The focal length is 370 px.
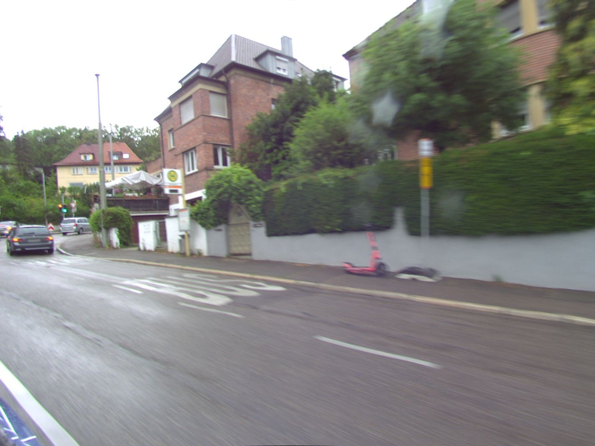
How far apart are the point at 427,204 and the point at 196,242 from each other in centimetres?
916

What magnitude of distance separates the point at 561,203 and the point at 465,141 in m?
2.86

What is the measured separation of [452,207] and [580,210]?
2.19 metres

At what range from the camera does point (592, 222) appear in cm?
655

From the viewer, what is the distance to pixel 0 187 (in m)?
58.7

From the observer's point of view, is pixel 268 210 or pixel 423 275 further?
pixel 268 210

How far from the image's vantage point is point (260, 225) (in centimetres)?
1207

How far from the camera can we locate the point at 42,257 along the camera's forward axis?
59.4 ft

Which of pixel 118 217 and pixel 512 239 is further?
pixel 118 217

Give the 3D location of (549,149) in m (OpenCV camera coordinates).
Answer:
(4.69, -1.34, 6.98)

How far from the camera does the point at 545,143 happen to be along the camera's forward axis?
7.01m

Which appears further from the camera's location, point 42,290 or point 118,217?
point 118,217

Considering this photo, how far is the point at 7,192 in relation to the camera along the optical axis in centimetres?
6381

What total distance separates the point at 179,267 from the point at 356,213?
5971 millimetres

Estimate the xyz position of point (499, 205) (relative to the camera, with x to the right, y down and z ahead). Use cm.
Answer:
(401, -33, 744)

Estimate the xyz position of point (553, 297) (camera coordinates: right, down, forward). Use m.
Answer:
(4.35, 1.24, 6.37)

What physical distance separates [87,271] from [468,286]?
432 inches

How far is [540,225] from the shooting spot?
7.03 metres

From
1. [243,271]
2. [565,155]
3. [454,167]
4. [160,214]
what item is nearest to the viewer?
[565,155]

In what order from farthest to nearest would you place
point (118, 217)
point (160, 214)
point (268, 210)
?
point (160, 214) → point (118, 217) → point (268, 210)

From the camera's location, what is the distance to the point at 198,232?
14.3m

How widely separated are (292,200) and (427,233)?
408 centimetres

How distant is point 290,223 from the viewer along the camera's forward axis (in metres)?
11.1
